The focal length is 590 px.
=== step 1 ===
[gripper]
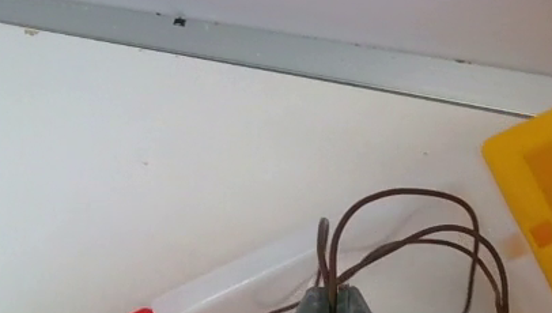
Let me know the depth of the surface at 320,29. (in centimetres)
Approximately 30.6 centimeters

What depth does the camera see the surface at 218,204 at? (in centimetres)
Approximately 29.6 centimeters

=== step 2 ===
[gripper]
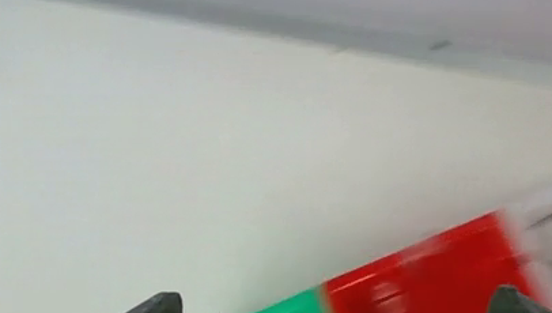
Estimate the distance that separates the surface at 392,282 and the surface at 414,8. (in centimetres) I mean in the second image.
Approximately 21.9 centimeters

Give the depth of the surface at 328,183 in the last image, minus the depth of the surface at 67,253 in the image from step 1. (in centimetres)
16.0 centimeters

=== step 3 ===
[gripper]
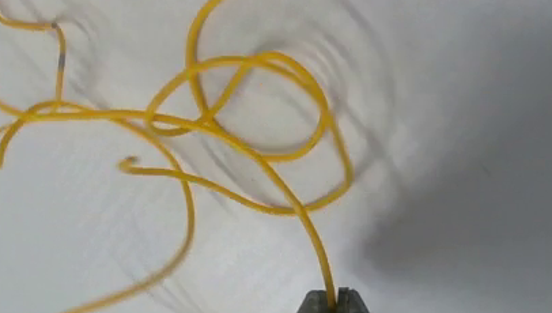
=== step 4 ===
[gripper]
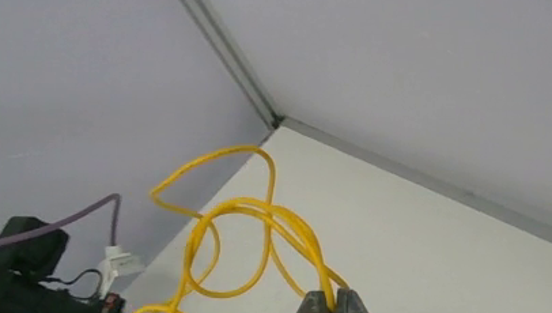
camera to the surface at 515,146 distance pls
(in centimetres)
Approximately 58.9 centimeters

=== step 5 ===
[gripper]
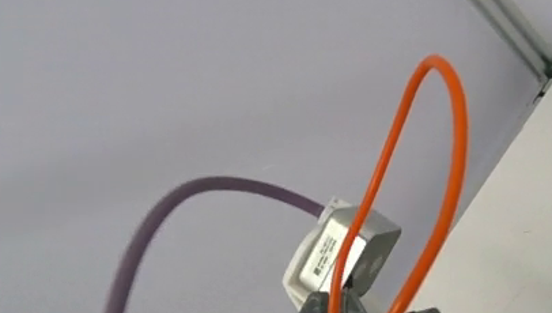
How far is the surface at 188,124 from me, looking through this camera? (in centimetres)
Approximately 64.1 centimeters

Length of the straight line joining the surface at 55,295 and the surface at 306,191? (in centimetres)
Approximately 29.9 centimeters

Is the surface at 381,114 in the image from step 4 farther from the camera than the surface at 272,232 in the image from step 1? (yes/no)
Yes

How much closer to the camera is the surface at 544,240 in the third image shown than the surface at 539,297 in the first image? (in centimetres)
3.6 centimeters

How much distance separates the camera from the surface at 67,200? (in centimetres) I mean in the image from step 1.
Approximately 32.5 centimeters

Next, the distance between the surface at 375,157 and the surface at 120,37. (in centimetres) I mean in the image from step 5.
Approximately 32.3 centimeters

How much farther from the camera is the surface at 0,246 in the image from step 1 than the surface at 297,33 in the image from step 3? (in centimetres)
18.4 centimeters

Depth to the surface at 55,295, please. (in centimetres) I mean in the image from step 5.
Approximately 63.0 centimeters

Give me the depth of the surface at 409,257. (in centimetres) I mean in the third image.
Approximately 15.0 centimeters

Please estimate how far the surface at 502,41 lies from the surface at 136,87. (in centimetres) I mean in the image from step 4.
Approximately 55.7 centimeters

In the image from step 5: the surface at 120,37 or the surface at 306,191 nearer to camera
The surface at 120,37

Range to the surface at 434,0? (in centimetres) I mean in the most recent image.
Approximately 71.0 centimeters

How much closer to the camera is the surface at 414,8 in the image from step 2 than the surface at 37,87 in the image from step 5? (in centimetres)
12.0 centimeters

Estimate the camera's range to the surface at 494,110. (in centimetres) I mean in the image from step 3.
Approximately 12.7 centimeters

